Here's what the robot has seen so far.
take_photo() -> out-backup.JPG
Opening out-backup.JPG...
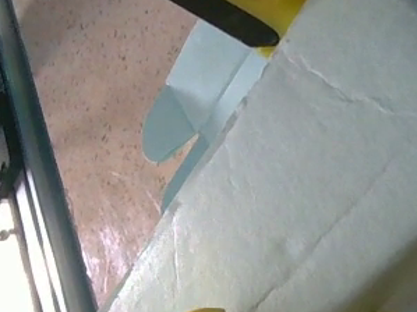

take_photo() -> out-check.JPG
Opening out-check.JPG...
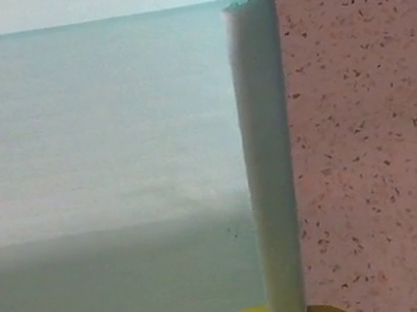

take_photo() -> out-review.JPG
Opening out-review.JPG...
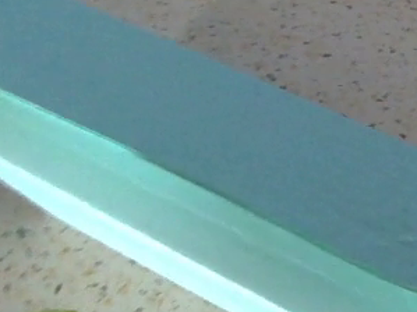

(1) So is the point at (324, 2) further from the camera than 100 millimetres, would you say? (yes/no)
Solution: yes
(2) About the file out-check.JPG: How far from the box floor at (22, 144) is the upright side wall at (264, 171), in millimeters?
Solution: Just about 69 millimetres.
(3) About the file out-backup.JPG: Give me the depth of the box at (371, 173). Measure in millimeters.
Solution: 74 millimetres.
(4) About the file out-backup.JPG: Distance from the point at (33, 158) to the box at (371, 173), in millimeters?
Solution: Close to 417 millimetres.
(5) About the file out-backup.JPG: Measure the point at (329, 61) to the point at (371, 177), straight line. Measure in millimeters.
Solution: Straight line: 19 millimetres.
